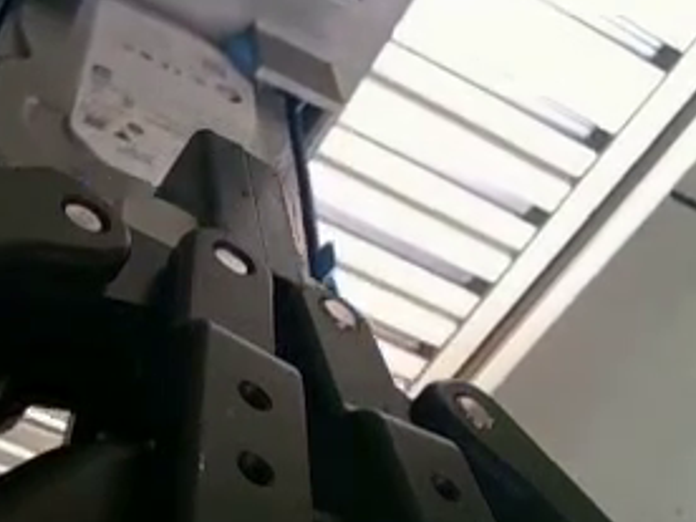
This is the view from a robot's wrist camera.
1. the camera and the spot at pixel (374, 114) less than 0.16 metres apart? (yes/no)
No.
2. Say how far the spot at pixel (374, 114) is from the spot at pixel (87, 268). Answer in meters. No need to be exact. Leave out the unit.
0.30
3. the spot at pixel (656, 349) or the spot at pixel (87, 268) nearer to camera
spot at pixel (87, 268)
